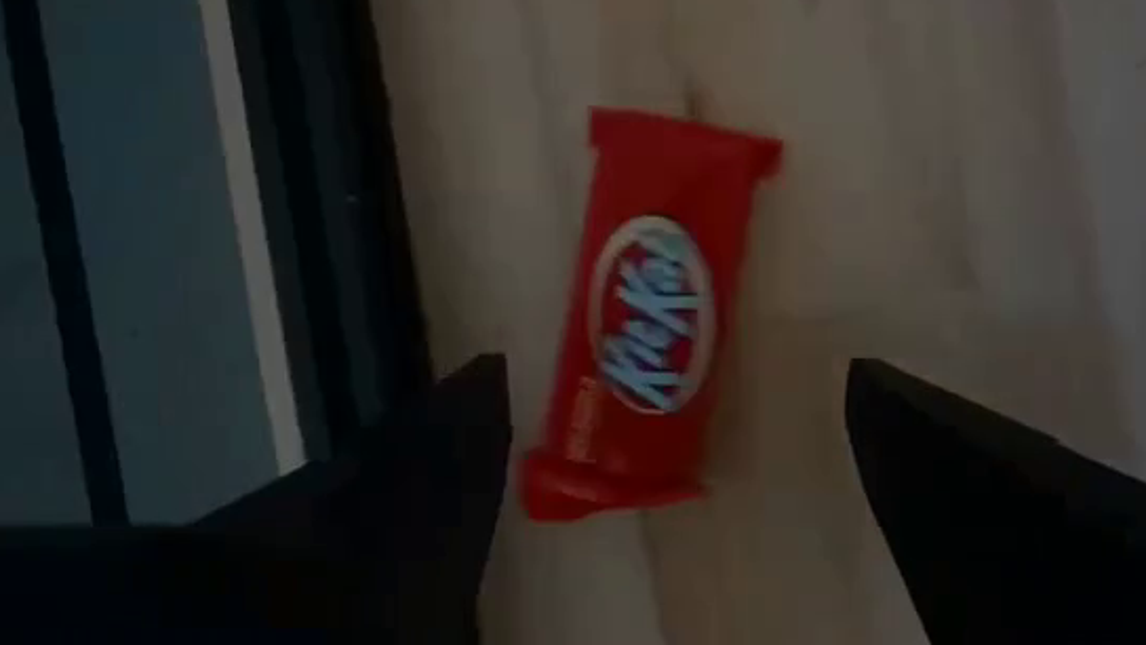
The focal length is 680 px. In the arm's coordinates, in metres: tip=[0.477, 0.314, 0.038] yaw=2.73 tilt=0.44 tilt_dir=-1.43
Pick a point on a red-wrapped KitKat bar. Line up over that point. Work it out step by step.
Red-wrapped KitKat bar: pixel (641, 317)
Going straight down, the gripper lands at: (707, 382)
Gap right in the picture ≈ -0.011 m
Gap up in the picture ≈ 0.011 m
Picture right, in the arm's axes = (cos(yaw), sin(yaw)) = (cos(2.73), sin(2.73)) = (-0.916, 0.400)
Picture up, in the arm's axes = (-sin(yaw), cos(yaw)) = (-0.400, -0.916)
Move = gap right × picture right + gap up × picture up = -0.011 × (-0.916, 0.400) + 0.011 × (-0.400, -0.916) = (0.006, -0.014) m
Target = tip + move = (0.477, 0.314) + (0.006, -0.014) = (0.483, 0.300) m
Length of the move = √(0.006² + (-0.014)²) = 0.015 m
Lined up already (within 0.02 m)? 0.015 < 0.02, so yes
